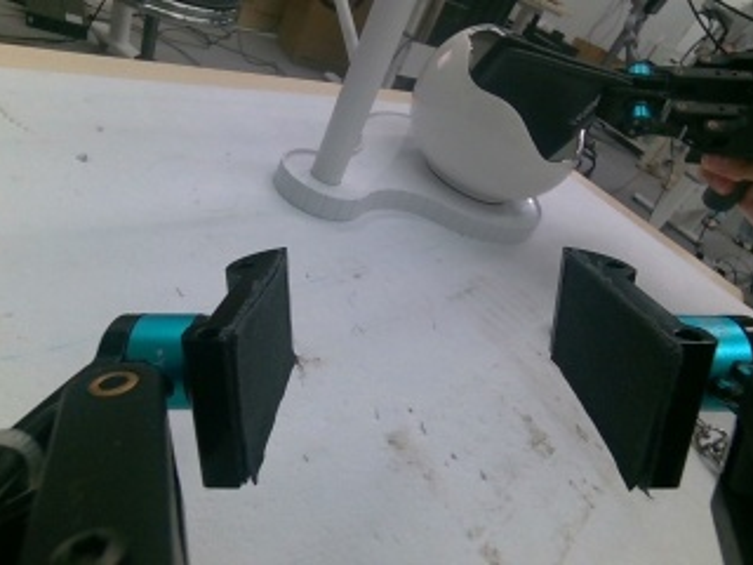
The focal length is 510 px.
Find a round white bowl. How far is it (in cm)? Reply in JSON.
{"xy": [469, 151], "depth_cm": 34.8}
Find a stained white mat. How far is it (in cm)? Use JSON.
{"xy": [57, 177], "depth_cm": 23.7}
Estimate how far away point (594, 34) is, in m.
4.08
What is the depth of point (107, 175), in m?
0.25
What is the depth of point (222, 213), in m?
0.27
